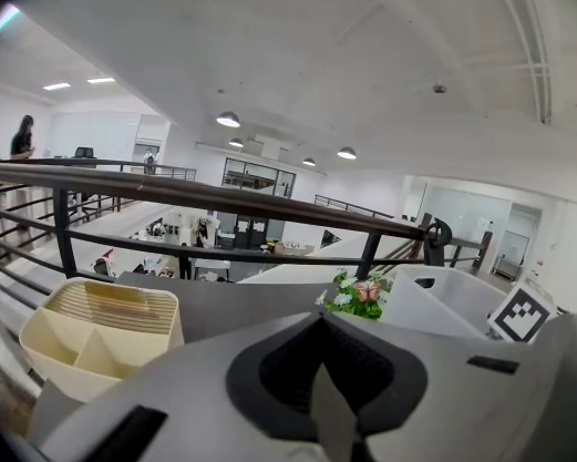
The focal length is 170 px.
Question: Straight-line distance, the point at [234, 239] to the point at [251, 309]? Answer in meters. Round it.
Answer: Approx. 6.8 m.

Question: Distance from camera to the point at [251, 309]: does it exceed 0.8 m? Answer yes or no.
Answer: No.

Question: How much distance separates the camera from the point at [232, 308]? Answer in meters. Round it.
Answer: Approx. 0.4 m.

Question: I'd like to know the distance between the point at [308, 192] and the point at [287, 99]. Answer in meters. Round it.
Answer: Approx. 3.7 m.

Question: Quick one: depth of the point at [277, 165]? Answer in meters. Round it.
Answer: Approx. 6.3 m.

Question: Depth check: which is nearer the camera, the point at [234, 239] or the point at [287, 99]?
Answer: The point at [287, 99].

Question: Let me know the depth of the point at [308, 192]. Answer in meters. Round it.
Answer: Approx. 6.7 m.

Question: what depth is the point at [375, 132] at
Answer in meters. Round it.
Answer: Approx. 3.6 m.

